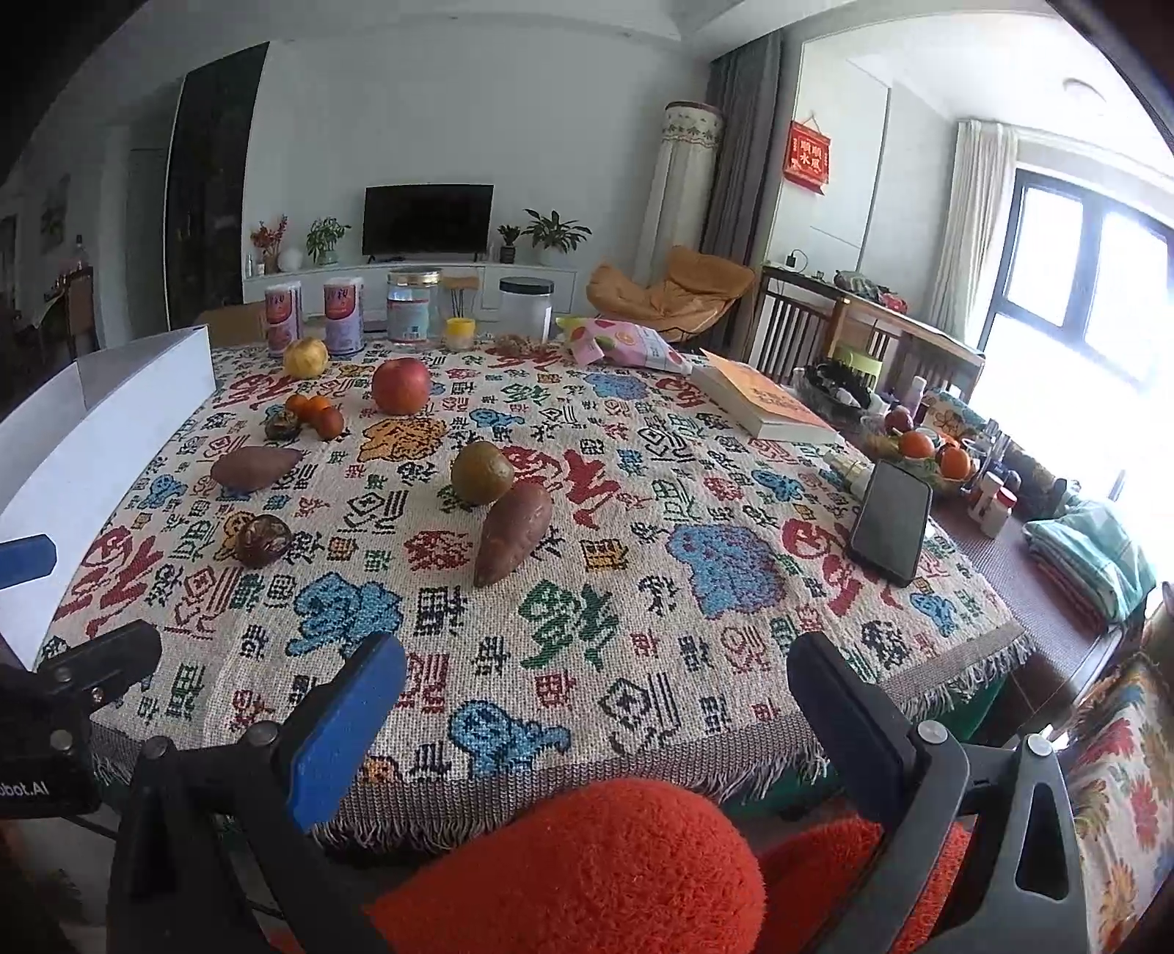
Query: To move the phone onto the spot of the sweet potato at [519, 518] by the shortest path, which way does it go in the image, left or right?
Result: left
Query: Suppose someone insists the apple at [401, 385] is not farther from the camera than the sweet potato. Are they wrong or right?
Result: wrong
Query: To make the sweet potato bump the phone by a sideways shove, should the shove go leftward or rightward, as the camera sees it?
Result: rightward
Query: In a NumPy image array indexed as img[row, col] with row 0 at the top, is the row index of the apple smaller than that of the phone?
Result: yes
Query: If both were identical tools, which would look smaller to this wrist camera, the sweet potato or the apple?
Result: the apple
